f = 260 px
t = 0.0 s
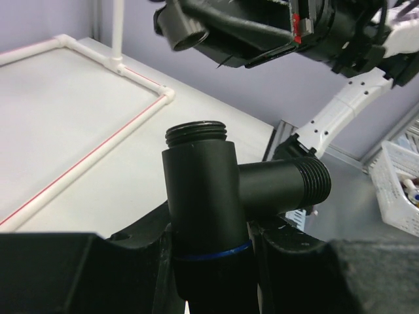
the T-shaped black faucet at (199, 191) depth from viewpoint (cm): 7.3
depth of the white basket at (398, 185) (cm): 61.8
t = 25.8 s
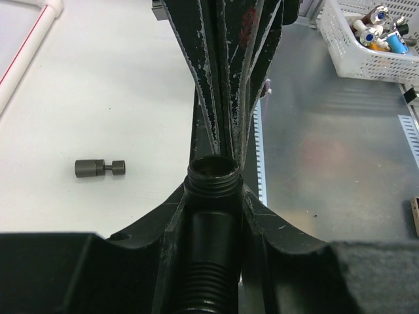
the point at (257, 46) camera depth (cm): 10.5
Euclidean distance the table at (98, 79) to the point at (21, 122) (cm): 15.5
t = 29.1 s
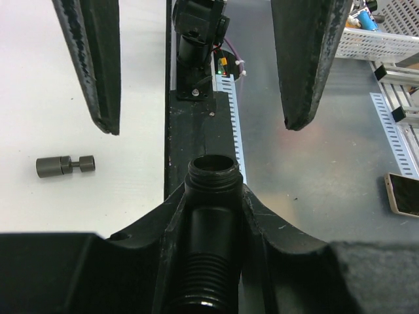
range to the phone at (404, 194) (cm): 47.5
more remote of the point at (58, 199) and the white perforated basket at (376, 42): white perforated basket at (376, 42)
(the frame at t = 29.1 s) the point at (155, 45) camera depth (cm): 52.0
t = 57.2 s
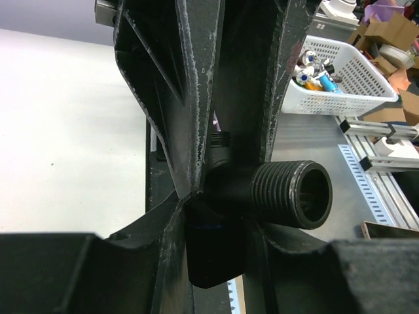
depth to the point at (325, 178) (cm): 7.7
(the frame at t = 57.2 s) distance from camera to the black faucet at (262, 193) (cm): 8.0
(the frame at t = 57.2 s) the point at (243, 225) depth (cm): 10.4
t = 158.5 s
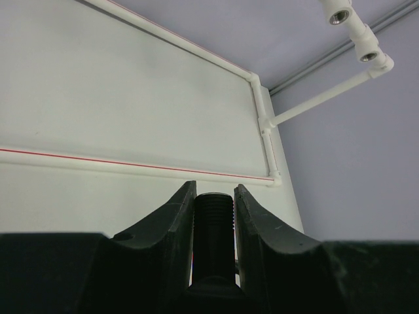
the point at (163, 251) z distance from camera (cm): 6.2
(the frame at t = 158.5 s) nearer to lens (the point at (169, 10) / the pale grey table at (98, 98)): pale grey table at (98, 98)
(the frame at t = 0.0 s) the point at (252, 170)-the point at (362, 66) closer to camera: point at (252, 170)
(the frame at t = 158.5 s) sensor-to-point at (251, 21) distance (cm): 71.1
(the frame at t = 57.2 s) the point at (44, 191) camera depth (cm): 39.8
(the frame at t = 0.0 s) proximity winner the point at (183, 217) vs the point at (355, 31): point at (183, 217)
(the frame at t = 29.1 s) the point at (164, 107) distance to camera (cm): 46.0
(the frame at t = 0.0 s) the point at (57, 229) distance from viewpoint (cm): 41.6
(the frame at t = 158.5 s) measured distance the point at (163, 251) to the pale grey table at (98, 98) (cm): 50.5
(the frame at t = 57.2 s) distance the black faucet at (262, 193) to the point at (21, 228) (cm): 41.1
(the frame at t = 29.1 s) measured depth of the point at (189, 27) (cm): 39.9
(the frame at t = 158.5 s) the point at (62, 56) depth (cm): 47.7
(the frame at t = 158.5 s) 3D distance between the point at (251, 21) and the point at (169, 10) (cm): 23.0
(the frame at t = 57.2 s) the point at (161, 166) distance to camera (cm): 48.1
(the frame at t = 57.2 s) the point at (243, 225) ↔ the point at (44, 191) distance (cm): 40.5
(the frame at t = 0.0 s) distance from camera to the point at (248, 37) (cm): 15.7
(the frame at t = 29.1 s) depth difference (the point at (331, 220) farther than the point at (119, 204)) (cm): 6.3
